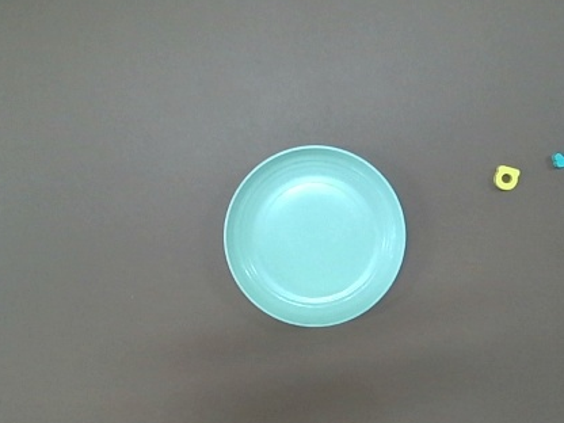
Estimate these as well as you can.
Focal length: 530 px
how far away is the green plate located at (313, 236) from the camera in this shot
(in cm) Looks like 59.0 cm.
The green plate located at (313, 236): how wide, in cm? About 19.6 cm, judging by the image.
